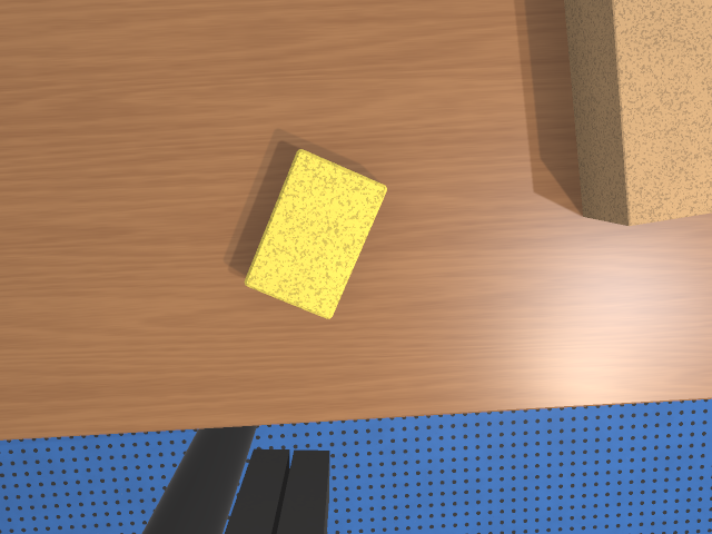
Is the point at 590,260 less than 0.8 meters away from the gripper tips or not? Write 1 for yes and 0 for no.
1
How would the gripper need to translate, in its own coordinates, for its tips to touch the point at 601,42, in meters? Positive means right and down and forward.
(0.16, -0.13, 0.27)
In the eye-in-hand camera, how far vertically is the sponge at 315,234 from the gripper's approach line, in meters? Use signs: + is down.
-0.01
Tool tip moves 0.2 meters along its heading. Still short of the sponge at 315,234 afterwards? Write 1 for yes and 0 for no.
1
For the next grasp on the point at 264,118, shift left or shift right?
left
